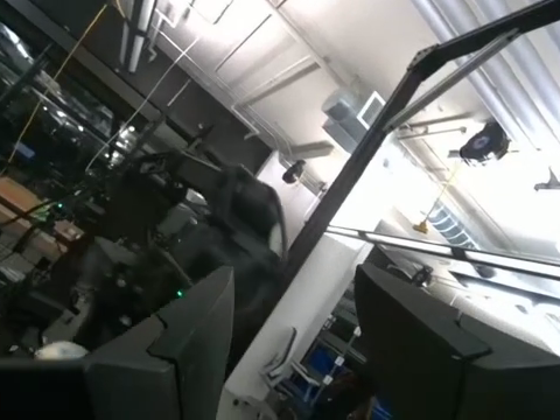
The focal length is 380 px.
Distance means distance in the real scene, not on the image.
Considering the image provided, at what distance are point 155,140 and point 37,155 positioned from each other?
53.87 inches

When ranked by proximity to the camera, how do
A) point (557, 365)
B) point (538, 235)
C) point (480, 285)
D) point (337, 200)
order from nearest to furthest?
point (557, 365) < point (337, 200) < point (538, 235) < point (480, 285)

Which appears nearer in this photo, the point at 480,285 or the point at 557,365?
the point at 557,365

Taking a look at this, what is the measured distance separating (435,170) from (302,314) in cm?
240.7

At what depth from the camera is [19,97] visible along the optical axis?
4.225 metres

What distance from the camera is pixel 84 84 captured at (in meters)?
4.500

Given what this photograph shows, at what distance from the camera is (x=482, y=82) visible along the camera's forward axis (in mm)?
2074

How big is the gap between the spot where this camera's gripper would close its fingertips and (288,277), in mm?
701

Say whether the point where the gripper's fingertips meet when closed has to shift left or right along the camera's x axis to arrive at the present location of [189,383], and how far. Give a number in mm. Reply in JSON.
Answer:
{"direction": "left", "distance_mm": 21}

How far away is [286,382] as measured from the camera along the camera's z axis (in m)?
4.749

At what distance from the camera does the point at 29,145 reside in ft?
14.004

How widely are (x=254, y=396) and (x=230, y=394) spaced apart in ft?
1.047

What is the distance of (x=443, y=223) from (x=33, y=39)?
4.965 meters

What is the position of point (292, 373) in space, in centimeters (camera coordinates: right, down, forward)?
(15.5, 209.5, 480.3)

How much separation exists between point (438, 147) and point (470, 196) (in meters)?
0.596

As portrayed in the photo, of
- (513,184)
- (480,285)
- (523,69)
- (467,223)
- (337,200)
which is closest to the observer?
(337,200)

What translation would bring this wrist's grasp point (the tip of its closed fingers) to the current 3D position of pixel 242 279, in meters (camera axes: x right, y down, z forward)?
(-0.041, 0.044, 0.237)

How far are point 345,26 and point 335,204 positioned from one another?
250.8cm

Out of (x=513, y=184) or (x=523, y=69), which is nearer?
(x=523, y=69)

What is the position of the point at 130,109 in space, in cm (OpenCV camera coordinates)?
(-189.5, -127.5, 470.5)

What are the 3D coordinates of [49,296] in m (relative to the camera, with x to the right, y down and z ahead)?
(-0.381, 0.144, 0.605)

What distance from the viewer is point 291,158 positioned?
508.6 cm

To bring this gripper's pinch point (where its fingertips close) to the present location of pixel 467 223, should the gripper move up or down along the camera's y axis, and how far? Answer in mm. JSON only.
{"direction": "down", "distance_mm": 111}

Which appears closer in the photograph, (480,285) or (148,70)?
(480,285)

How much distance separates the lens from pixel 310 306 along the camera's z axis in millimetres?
4873

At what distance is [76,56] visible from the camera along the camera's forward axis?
444.6cm

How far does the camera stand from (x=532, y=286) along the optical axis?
3.683 m
